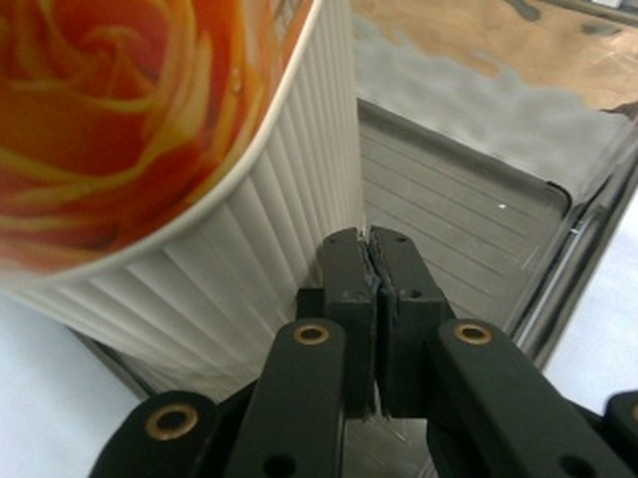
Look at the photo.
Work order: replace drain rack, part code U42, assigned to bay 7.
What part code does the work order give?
U42
Depth comparison between the tray at column 473, row 188 and the spot at pixel column 563, row 353: which is farther?
tray at column 473, row 188
Compute the depth of the spot at pixel column 447, row 241 in camera coordinates. Use cm. Digits only.
17.5
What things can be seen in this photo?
A white ribbed container with an orange rose picture, a grey ridged tray, a shiny metallic surface and black gripper jaws are in view.
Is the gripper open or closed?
It is closed, or very nearly so.
how far away is the spot at pixel column 591, row 359 from the spot at pixel column 617, row 124
Use cm. Digits only.
8.1
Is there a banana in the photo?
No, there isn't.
